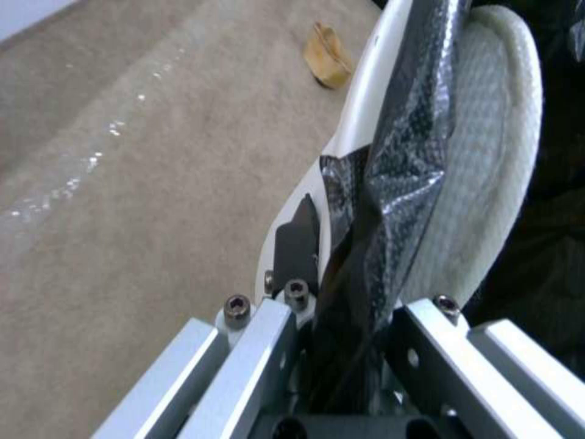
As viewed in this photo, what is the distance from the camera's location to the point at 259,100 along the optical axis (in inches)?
30.47

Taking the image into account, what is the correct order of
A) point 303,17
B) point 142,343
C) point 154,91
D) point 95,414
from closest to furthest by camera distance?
point 95,414 → point 142,343 → point 154,91 → point 303,17

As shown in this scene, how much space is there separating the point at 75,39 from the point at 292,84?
0.517m

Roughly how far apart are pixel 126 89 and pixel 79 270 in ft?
0.983

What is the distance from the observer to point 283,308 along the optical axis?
0.089 m

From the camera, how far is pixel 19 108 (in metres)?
0.485

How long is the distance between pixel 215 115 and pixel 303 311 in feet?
2.100

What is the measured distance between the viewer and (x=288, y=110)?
81.4cm

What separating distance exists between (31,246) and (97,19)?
0.408m

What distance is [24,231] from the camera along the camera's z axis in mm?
423

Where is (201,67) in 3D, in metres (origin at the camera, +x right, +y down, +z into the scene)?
(-0.219, -0.275, 0.724)

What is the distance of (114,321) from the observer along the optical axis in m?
0.431

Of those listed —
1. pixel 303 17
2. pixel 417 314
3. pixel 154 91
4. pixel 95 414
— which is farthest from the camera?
pixel 303 17

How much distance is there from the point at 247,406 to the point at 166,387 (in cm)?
1.9

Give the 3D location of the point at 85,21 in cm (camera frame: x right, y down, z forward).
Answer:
(-42.9, -30.6, 61.5)

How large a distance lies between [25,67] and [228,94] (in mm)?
376

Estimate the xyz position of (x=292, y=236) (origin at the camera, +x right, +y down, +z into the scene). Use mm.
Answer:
(0, 5, 116)

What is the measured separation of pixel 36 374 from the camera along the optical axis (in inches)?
14.60

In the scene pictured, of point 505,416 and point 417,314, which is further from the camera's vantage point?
point 417,314

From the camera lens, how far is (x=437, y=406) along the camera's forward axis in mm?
75

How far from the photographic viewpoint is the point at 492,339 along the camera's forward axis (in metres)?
0.077

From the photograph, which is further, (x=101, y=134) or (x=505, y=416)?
(x=101, y=134)

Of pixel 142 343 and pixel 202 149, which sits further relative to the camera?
pixel 202 149
